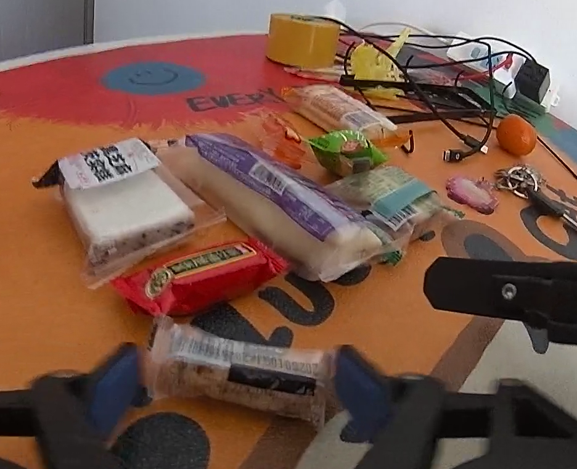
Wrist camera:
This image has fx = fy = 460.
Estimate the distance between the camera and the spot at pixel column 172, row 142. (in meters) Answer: 0.255 meters
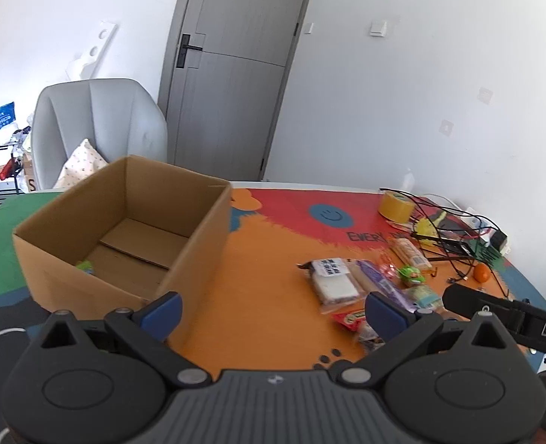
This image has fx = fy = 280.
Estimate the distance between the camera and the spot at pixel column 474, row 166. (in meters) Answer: 0.744 meters
